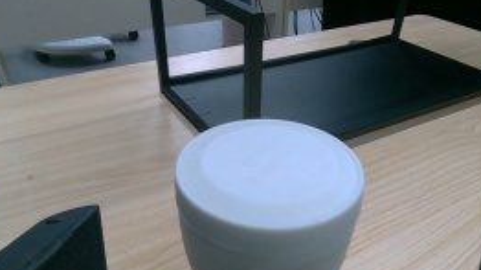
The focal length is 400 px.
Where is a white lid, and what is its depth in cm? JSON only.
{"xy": [270, 175], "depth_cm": 14.3}
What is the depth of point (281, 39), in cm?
66.3
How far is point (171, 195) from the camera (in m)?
0.36
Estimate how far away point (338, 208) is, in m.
0.13
